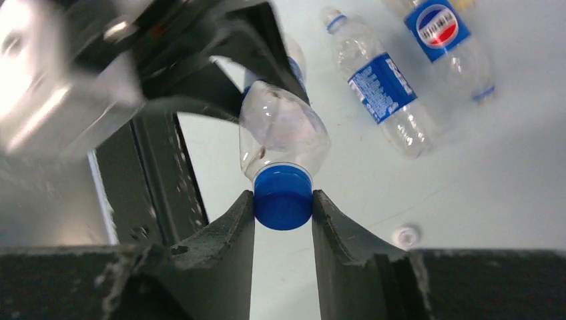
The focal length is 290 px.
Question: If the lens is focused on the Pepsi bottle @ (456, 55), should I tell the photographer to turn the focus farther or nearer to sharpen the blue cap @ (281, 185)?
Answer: nearer

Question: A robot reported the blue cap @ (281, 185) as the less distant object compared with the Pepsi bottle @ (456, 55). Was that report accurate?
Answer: yes

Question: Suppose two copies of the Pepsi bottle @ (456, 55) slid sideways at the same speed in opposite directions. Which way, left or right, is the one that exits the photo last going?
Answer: left

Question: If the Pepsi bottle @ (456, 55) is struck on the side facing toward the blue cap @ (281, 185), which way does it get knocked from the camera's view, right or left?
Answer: right

